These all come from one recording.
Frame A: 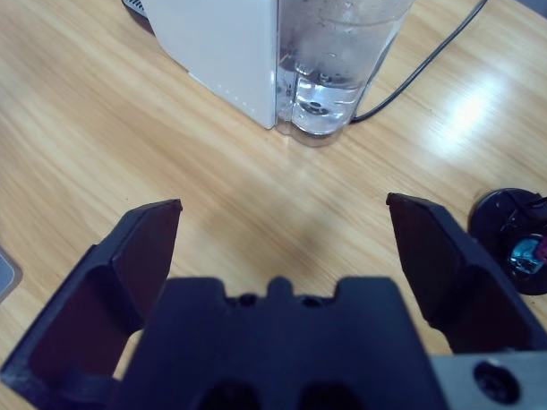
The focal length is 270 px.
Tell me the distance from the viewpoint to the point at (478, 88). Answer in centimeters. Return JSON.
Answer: {"result_cm": 32.8}
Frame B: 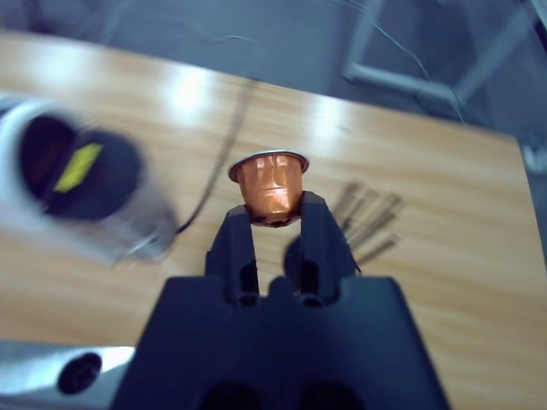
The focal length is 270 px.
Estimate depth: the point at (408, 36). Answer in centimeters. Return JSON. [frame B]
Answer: {"result_cm": 199.1}
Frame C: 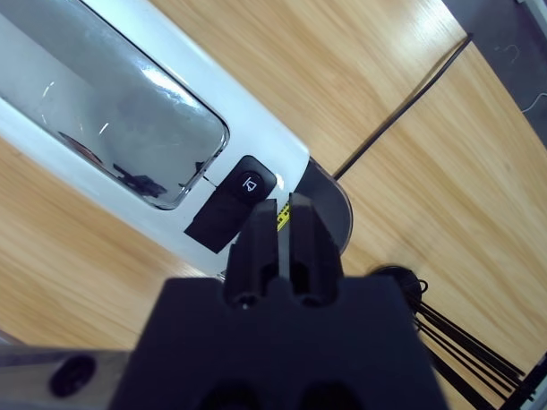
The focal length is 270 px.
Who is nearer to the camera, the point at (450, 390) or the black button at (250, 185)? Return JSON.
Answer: {"result": "black button at (250, 185)"}
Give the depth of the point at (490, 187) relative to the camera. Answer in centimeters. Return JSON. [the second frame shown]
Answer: {"result_cm": 49.2}
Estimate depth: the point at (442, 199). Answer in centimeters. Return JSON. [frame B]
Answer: {"result_cm": 47.4}
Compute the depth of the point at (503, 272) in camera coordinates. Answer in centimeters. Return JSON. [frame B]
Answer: {"result_cm": 42.4}
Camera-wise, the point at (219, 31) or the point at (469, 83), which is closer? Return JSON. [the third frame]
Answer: {"result": "point at (219, 31)"}
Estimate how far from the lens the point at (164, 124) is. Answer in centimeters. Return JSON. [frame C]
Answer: {"result_cm": 11.5}
